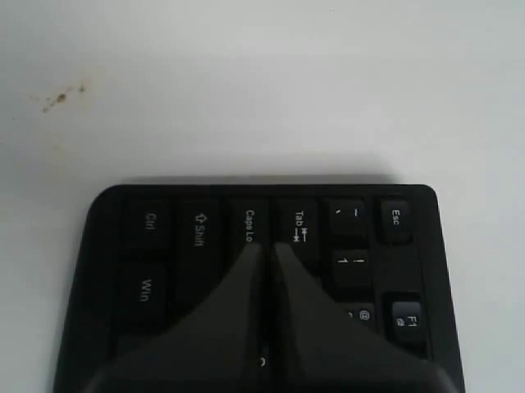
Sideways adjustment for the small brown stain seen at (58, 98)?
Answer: left 9.3 cm
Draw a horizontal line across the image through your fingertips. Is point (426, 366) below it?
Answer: yes
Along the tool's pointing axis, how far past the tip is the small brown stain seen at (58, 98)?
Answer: around 8.7 cm
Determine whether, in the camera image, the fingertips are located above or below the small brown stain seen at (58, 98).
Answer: below
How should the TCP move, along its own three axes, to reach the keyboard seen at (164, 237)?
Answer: left 3.7 cm, up 0.1 cm, forward 3.3 cm
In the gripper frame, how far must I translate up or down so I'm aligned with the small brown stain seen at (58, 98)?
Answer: up 4.4 cm
